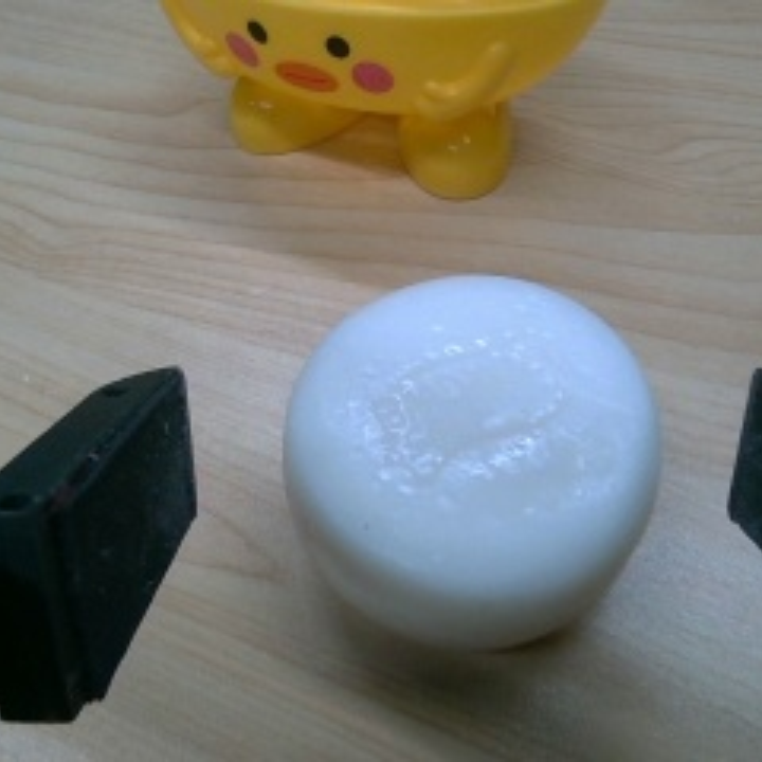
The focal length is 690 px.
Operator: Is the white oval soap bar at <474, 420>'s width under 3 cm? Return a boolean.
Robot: False
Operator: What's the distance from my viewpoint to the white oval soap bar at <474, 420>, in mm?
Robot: 113 mm.
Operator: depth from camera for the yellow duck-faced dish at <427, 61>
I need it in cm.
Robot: 15.4 cm.
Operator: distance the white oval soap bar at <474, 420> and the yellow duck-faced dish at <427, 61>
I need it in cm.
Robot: 8.9 cm.
